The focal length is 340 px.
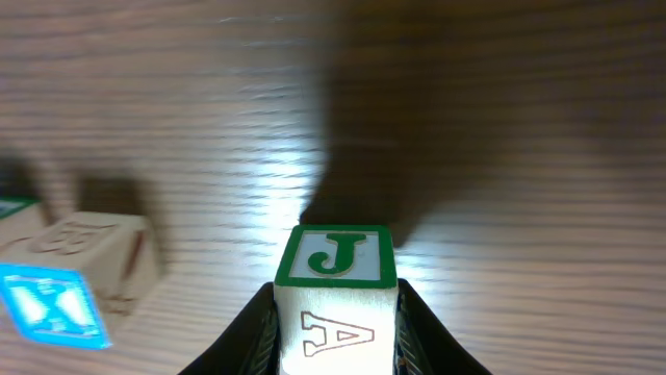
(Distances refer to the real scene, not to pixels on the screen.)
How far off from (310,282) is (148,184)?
67mm

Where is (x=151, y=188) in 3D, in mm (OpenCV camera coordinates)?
(-59, 1, 112)

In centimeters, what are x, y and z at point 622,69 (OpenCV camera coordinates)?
(6.8, -2.7, 7.7)

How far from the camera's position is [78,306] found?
9.6 cm

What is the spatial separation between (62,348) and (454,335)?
0.575ft

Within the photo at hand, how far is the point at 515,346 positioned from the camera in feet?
0.376

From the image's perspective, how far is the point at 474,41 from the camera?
8.0cm

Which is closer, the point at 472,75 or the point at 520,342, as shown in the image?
the point at 472,75

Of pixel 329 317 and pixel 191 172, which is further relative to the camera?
pixel 191 172

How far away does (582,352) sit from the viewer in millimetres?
111

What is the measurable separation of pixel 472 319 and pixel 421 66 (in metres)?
0.084

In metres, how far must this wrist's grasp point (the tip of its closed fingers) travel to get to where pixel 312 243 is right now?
0.019

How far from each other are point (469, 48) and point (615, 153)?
0.046 metres

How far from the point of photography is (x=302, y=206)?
4.15 inches

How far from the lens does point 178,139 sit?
103mm

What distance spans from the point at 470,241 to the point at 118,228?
0.112 m

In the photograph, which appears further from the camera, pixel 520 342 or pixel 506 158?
pixel 520 342

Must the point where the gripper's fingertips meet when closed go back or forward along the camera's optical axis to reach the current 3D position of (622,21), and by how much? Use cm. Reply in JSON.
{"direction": "back", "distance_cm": 2.1}

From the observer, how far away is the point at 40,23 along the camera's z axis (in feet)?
0.311

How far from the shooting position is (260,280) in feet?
0.395

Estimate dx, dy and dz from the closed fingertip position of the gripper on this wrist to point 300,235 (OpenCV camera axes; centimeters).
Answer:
(-0.8, -2.0, 0.4)

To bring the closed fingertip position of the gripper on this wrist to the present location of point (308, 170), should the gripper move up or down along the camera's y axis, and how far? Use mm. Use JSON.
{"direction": "up", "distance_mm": 40}

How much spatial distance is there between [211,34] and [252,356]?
3.08 inches

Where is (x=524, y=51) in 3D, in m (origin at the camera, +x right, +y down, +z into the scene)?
(0.046, -0.032, 0.079)

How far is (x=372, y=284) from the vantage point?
0.269 feet
